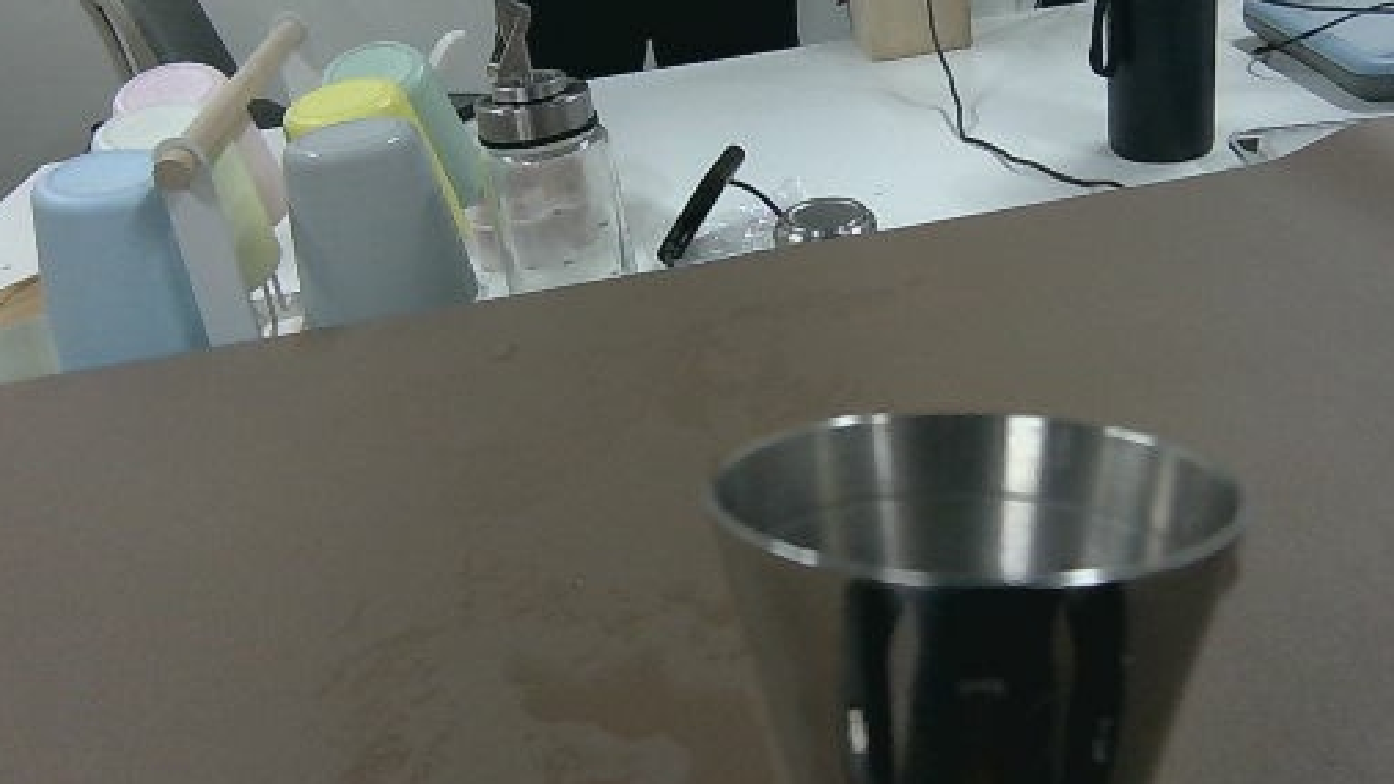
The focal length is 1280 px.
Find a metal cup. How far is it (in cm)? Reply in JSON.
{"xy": [974, 598], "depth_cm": 17.1}
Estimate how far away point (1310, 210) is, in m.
0.515
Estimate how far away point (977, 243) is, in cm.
51.8
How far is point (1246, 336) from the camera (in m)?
0.431
